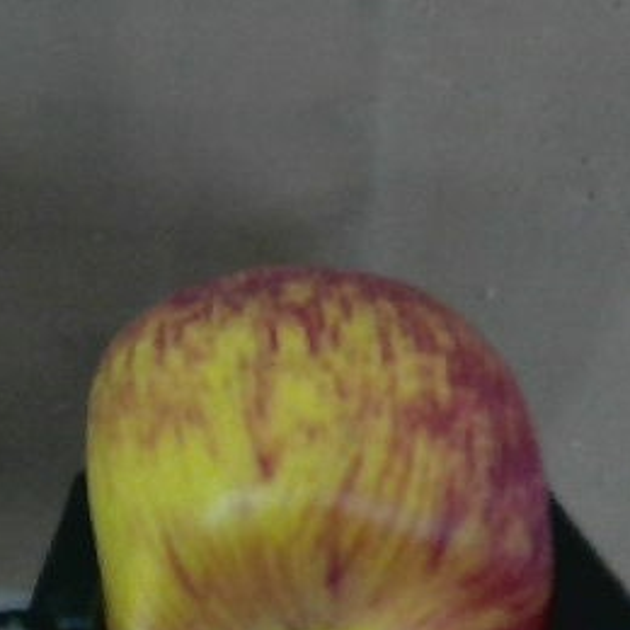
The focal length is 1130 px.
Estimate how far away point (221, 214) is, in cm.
18.2
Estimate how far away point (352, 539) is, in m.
0.116
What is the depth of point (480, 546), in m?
0.118
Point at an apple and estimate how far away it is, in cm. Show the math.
Pixel: (321, 497)
Edge pixels: (90, 510), (546, 510)
Apparent span = 546 - 90 = 456 px
Actual span ~ 5.1 cm
Distance from the camera = focal length * actual span / apparent span = 1130 * 5.1 / 456 = 12.6 cm
